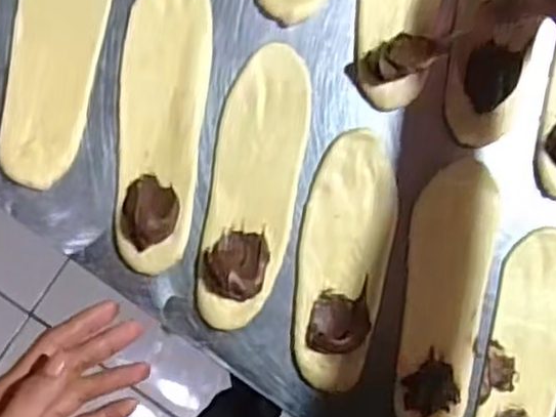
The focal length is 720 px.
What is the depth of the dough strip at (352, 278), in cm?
53.7
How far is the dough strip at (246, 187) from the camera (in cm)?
52.7
